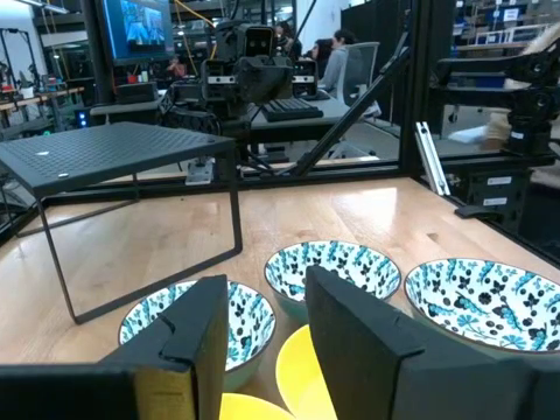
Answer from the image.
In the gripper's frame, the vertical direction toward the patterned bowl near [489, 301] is down.
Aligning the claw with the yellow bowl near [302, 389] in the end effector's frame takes 4.5 centimetres right and 16.1 centimetres down.
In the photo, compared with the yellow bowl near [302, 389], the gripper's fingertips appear higher.
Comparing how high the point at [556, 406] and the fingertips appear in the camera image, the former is lower.
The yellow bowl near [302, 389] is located 20.6 centimetres from the end effector's fingertips.
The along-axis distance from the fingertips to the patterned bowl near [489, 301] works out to 19.5 centimetres.
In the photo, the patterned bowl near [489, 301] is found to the right of the gripper.
